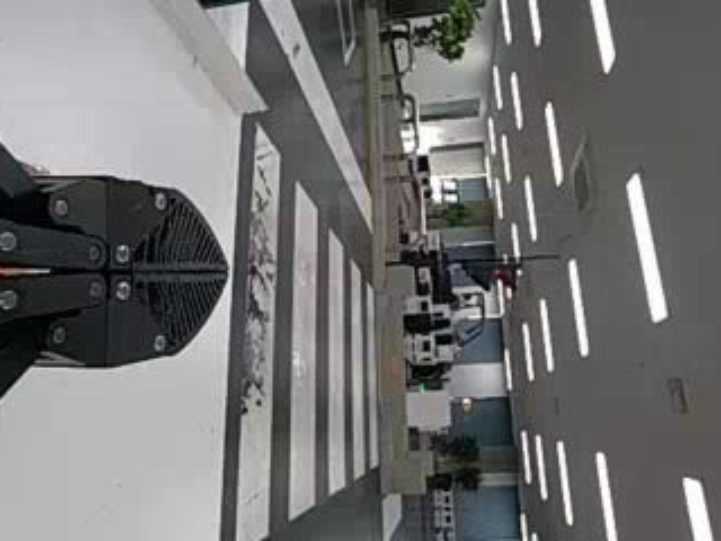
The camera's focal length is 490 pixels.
The spot at 345,355 sits 4.7 metres from the camera.
The camera is separated from the spot at 84,140 by 0.4 metres.
In terms of distance to the camera, between the spot at 343,158 and the spot at 474,125 the larger belongs to the spot at 474,125.
From the lens, the spot at 1,460 is about 0.3 metres away.
In camera coordinates, the spot at 352,237 has a depth of 5.5 metres.
The actual distance between the spot at 602,451 and the spot at 474,125 is close to 9.1 metres.
The distance from the spot at 352,237 to the spot at 343,158 is 0.9 metres.
